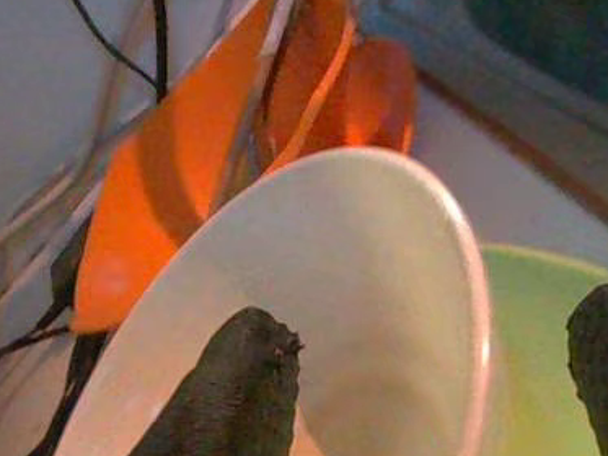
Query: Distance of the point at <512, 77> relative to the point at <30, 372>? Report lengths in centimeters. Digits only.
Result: 37.9
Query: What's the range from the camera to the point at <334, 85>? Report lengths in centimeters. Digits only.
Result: 30.6
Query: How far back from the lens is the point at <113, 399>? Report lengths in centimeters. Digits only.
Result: 19.6
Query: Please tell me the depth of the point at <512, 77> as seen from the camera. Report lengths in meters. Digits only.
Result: 0.292
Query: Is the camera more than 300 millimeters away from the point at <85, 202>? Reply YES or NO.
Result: YES
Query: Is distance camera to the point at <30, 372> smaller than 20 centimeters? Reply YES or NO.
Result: NO
